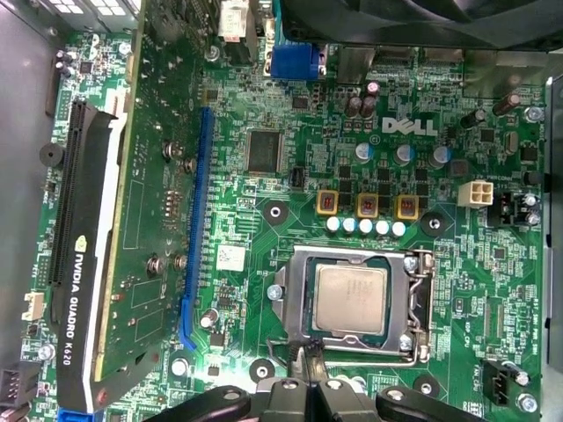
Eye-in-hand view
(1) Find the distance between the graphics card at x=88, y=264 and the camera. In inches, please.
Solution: Roughly 3.9 in from the viewpoint.
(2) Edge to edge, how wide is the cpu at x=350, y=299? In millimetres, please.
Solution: I'd estimate 32 mm.
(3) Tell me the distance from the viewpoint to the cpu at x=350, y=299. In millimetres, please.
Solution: About 157 mm from the camera.
